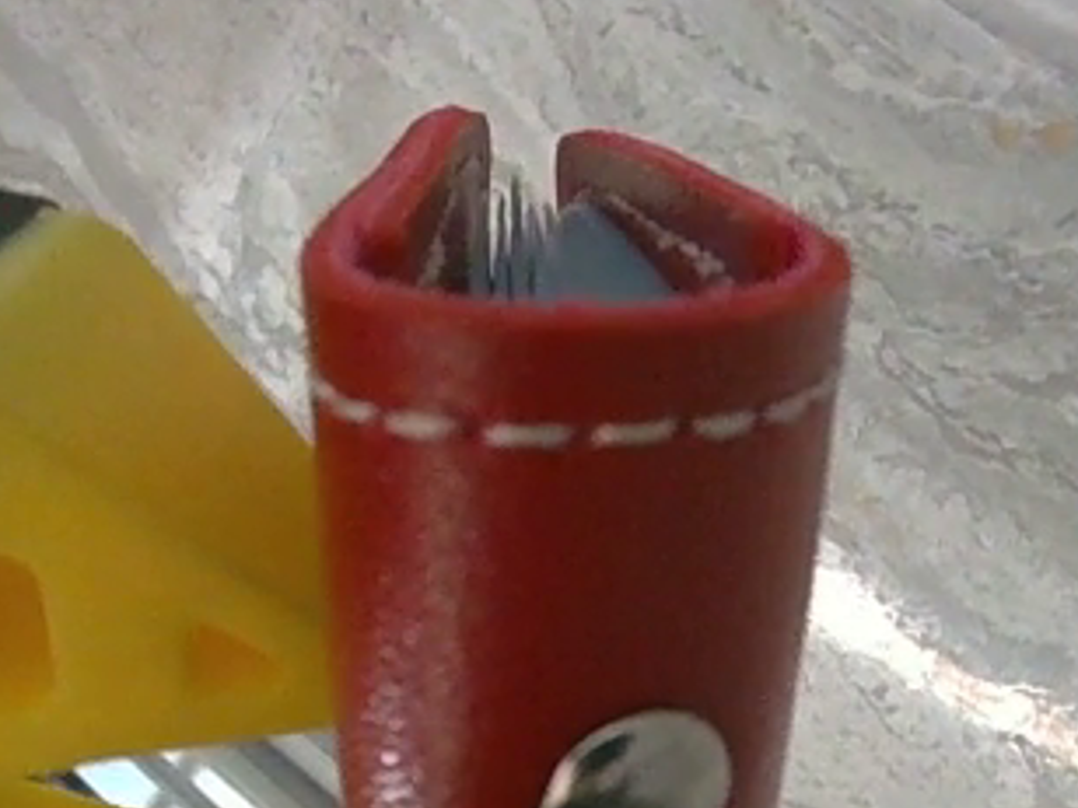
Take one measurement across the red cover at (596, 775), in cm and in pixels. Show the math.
Actual size ≈ 1.5 cm
Endpoints: (341, 744), (775, 798)
Size in the image = √((775 − 341)² + (798 − 744)²) = 437 px
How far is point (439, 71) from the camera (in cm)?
25.8
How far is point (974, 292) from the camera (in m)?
0.202
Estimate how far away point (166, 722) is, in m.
0.082
